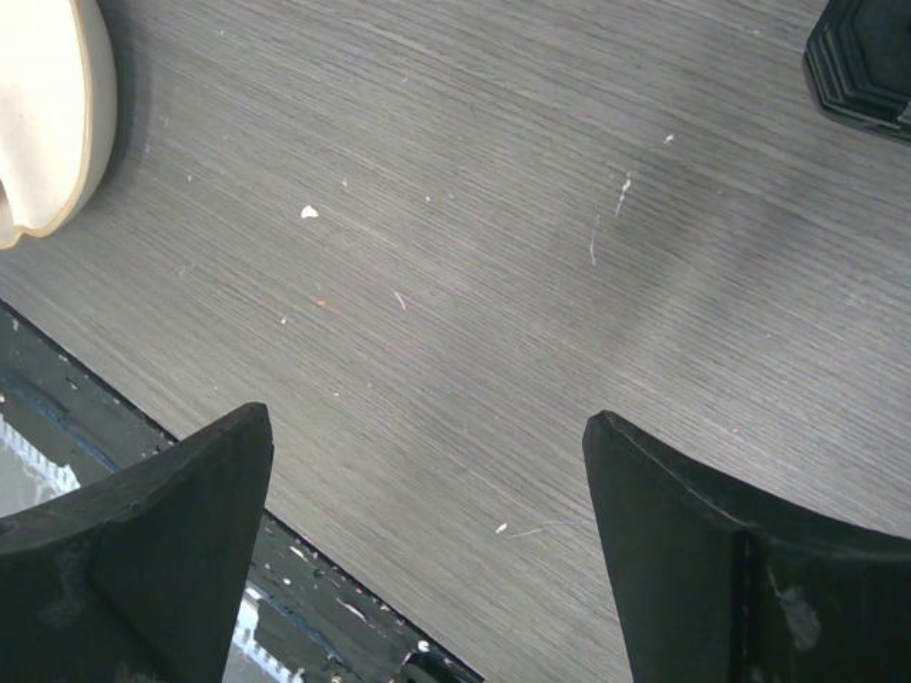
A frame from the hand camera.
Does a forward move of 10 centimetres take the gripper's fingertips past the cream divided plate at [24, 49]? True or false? False.
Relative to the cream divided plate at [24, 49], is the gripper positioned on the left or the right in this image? right
